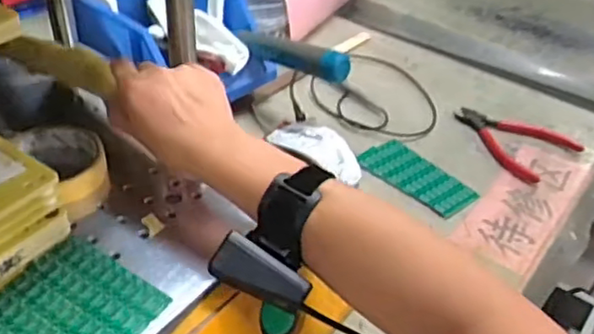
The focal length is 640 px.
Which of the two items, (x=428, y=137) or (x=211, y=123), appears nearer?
(x=211, y=123)

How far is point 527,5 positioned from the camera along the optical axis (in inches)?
41.28

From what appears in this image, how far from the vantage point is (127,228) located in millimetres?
498

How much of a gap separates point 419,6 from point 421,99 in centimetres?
28.6

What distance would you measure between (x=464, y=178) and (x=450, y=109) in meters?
0.123

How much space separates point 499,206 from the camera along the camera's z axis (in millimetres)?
676

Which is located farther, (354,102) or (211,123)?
(354,102)

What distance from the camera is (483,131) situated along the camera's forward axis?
0.768m

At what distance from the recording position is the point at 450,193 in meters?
0.692

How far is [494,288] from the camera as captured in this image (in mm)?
365

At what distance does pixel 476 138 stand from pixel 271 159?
38.6cm

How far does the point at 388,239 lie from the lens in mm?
389

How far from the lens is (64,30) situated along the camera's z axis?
0.660m

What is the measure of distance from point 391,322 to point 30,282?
251 millimetres

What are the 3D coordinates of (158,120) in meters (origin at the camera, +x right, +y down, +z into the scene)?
(-0.102, -0.034, 0.468)

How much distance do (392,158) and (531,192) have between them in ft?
0.499

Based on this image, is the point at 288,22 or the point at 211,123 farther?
the point at 288,22

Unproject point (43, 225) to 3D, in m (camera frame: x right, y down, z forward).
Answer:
(-0.171, 0.039, 0.425)

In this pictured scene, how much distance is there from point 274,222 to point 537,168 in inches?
15.70

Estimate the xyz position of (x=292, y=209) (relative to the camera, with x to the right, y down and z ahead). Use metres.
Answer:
(-0.003, 0.029, 0.429)

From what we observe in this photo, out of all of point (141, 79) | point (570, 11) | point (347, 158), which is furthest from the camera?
point (570, 11)

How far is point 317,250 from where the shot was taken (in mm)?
427

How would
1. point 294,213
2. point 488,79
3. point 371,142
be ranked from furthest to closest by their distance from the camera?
point 488,79 → point 371,142 → point 294,213
